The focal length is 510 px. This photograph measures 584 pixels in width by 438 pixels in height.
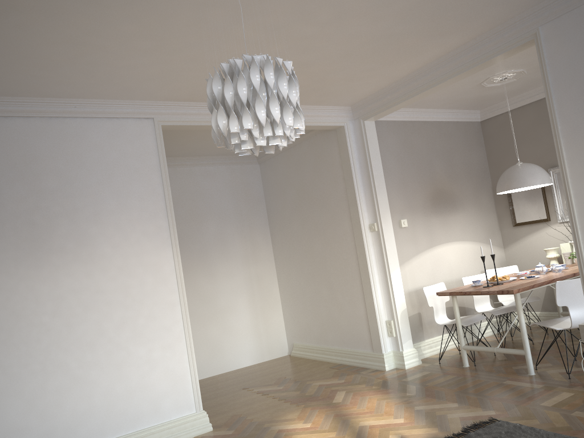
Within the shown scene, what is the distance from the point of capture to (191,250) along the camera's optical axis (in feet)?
21.0

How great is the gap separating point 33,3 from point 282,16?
1.38 meters

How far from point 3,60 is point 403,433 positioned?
3.54 metres

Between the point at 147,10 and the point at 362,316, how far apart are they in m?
3.81

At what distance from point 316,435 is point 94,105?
10.0 feet

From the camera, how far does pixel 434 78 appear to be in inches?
177

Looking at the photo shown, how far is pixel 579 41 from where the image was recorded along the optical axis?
135 inches

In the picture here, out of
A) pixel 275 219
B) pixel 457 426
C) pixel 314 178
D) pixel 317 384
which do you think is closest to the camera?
pixel 457 426

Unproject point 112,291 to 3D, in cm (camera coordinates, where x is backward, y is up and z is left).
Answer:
(-396, -51, 141)

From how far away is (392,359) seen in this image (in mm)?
5285

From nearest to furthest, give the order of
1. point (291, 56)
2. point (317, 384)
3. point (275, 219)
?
1. point (291, 56)
2. point (317, 384)
3. point (275, 219)

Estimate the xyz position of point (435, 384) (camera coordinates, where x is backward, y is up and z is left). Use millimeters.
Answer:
(-4483, -1393, -1271)

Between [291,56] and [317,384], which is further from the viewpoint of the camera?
[317,384]

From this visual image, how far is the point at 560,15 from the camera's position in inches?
138

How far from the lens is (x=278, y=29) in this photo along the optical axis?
3298mm

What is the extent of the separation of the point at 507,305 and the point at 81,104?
4.82m

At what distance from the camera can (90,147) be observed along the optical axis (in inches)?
158

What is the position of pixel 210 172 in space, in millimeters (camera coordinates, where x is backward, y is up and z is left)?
(-6691, 721, 1083)

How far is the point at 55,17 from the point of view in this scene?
8.96 feet

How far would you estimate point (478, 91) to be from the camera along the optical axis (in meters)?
5.57

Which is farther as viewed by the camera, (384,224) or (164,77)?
(384,224)

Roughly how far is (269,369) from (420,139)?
3.31 meters

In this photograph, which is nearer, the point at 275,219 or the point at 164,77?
the point at 164,77
